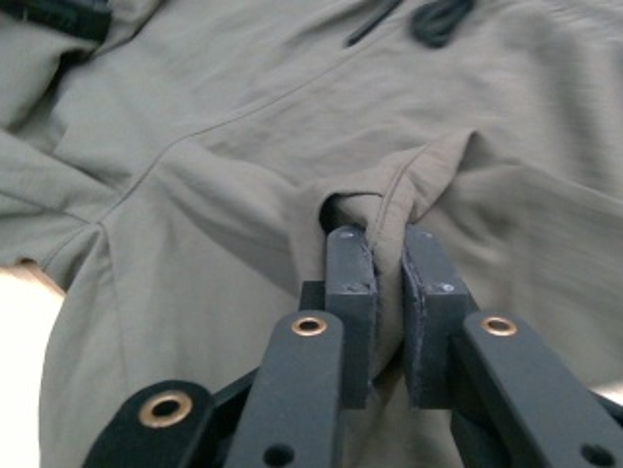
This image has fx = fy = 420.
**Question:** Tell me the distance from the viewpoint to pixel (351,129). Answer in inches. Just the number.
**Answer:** 8.5

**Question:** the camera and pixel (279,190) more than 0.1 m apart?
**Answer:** yes

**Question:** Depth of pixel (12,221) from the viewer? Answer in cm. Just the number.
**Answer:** 22.3

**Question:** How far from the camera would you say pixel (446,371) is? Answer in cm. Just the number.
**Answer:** 7.6

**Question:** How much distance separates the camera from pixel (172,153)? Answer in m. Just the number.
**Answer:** 0.221

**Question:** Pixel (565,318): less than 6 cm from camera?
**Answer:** no

